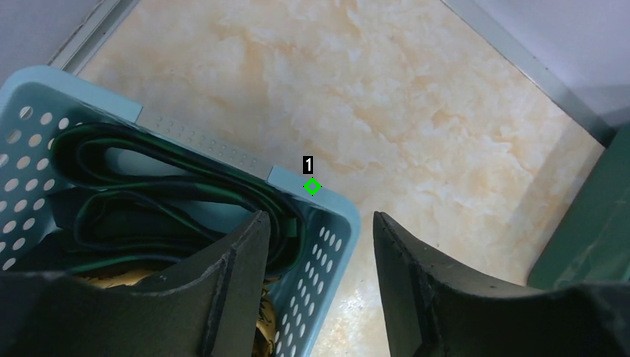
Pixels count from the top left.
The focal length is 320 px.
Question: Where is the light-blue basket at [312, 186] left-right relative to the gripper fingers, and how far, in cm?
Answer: left 0.5 cm

